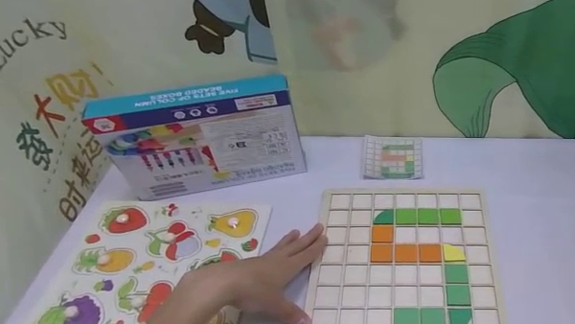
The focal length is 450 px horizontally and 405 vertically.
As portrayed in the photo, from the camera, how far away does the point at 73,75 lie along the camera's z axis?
766mm

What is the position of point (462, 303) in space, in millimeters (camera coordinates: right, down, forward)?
(190, 176, 476)

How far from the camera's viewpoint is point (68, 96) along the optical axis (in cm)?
77.5

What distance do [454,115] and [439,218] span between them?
18.2 centimetres

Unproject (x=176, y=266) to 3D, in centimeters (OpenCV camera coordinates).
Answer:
(-12.5, 13.6, 58.6)

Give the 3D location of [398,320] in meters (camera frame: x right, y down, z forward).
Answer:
(0.117, 0.190, 0.477)

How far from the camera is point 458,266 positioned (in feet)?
1.661

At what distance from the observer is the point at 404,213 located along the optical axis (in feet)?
1.893

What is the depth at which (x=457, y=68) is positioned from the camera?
0.572 meters

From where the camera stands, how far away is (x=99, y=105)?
0.570 m

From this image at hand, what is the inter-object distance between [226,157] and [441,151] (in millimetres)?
303

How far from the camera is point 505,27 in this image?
1.684ft

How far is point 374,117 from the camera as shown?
66.6 centimetres

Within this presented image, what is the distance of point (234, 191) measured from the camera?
0.658 m

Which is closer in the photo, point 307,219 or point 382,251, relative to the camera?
point 382,251

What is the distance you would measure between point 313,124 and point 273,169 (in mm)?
99

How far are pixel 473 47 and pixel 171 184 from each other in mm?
444

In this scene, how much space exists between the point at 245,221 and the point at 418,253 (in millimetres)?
226

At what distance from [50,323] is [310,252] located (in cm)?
27.9
